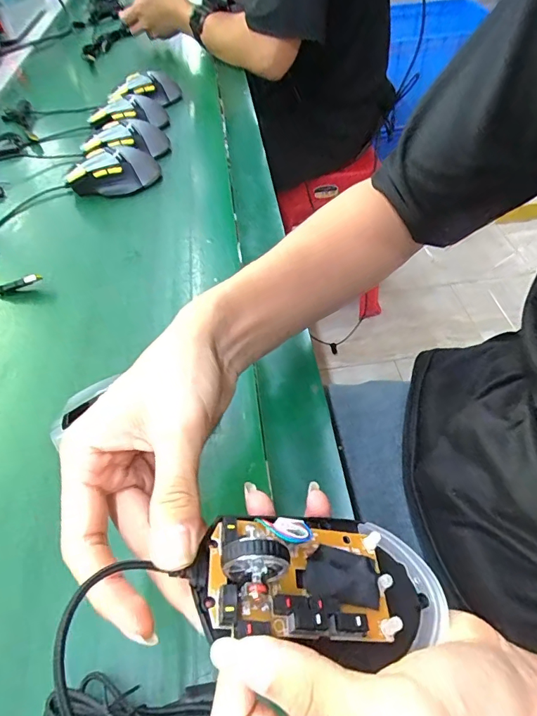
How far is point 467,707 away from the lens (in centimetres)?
13.9

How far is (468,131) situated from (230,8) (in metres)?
0.75

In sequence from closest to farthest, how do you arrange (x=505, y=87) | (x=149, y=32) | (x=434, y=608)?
(x=434, y=608)
(x=505, y=87)
(x=149, y=32)

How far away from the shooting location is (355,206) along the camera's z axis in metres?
0.33

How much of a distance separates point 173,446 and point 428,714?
127 mm

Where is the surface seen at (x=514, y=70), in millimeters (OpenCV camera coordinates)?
(134, -157, 234)

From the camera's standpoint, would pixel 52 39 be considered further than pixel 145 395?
Yes

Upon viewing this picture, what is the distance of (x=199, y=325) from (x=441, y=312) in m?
1.22

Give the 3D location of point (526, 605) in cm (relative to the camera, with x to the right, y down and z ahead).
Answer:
(15.5, 14.9, 25.7)

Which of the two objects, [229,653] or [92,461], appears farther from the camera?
[92,461]

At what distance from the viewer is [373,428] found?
423 millimetres

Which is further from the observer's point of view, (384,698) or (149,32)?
(149,32)

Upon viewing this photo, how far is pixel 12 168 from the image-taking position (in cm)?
58.9

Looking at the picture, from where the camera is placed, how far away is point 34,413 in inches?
13.54

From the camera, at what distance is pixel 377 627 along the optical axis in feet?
0.59

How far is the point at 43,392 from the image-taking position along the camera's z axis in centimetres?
35.7

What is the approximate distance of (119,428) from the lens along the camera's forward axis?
195mm

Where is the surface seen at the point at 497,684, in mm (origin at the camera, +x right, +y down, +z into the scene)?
(80, 114, 150)

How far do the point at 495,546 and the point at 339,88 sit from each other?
0.89 m

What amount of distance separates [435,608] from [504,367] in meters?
0.22

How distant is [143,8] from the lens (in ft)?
2.67

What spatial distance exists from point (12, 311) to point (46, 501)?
0.699 ft

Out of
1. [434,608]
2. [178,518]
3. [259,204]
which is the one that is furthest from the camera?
[259,204]
